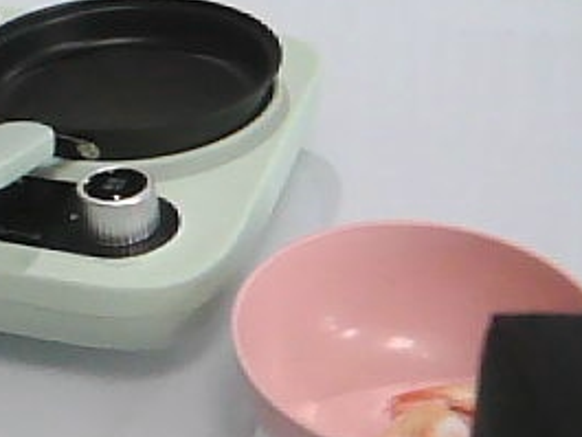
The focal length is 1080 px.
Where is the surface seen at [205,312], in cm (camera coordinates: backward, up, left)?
(-43.3, -3.7, 3.4)

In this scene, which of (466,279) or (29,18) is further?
(29,18)

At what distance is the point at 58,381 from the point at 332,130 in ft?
0.836

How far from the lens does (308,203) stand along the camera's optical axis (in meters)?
0.573

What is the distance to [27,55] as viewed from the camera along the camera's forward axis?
0.577 meters

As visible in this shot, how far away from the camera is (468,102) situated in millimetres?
675

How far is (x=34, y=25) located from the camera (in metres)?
0.581

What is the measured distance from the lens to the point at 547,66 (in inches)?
28.35

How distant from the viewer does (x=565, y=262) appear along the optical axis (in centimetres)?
53.6

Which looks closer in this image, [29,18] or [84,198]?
[84,198]

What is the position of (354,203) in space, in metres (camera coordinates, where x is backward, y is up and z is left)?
(-0.574, 0.008, -0.033)

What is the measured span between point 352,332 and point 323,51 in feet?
1.101

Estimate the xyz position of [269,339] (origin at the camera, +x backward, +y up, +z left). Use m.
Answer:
(-0.411, -0.045, 0.009)

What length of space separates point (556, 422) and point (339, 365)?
1.125ft

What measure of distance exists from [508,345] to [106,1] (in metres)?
0.532

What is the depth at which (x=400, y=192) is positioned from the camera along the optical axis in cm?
58.4

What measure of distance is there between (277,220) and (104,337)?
0.501 feet

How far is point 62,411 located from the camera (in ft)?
1.439

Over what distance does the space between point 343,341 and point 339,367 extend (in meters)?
0.011

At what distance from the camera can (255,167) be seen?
0.485 m
